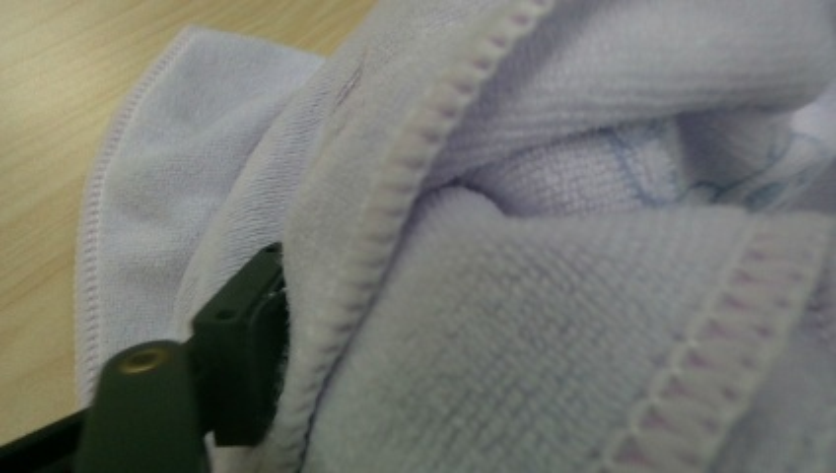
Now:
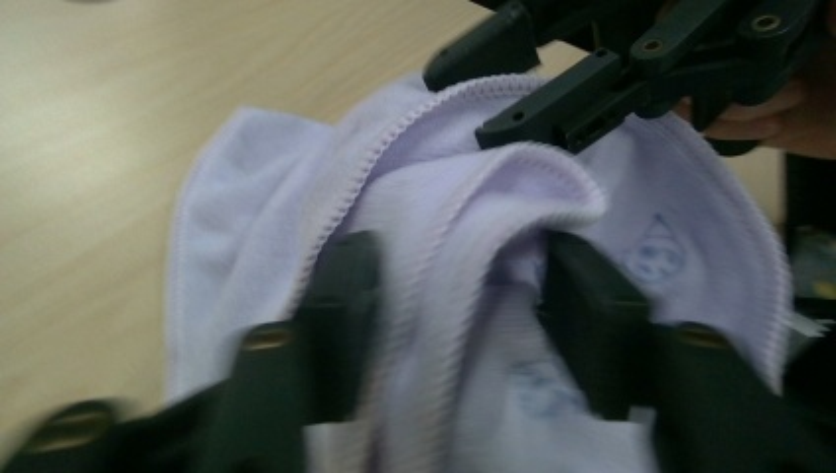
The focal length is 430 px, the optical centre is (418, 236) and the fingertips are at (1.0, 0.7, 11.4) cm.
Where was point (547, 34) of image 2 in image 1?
out of view
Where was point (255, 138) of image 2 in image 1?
[208, 75]
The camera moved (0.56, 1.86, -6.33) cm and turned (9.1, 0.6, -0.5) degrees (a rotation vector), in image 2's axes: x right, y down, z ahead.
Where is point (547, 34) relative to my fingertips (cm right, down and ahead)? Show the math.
Same point in image 1: out of view, so can't triangulate
Estimated depth ≈ 15.2 cm
Right of the camera = (x − centre x) × depth ÷ focal length = (547 − 418) × 15.2 ÷ 430 = 4.6 cm
Down from the camera = (y − centre y) × depth ÷ focal length = (34 − 236) × 15.2 ÷ 430 = -7.1 cm
Offset = (right, down, depth) − fingertips = (4.6, -7.1, 15.2) − (1.0, 0.7, 11.4) = (3.6, -7.8, 3.8) cm
Between the fingers? no
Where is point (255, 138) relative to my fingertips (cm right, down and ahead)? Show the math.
Same point in image 1: (208, 75)
Lens distortion: small
With the camera's turn undone = (208, 75) rotated by (-9.1, -0.6, 0.5) degrees = (213, 147)
Shift in x = 213 − 255 = -42 px
Pixels from centre = 213 − 418 = -205 px
Depth = (focal length × move right − pixels from centre × move ahead) ÷ shift = (430 × 0.56 − (-205) × (-6.33)) ÷ (-42) = (240.8 − 1297.65) ÷ (-42) = -1056.85 ÷ (-42) = 25.2 cm
Right of the camera = (x − centre x) × depth ÷ focal length = (255 − 418) × 25.2 ÷ 430 = -9.6 cm
Down from the camera = (y − centre y) × depth ÷ focal length = (138 − 236) × 25.2 ÷ 430 = -5.7 cm
Offset = (right, down, depth) − fingertips = (-9.6, -5.7, 25.2) − (1.0, 0.7, 11.4) = (-10.6, -6.4, 13.8) cm
Between the fingers? no
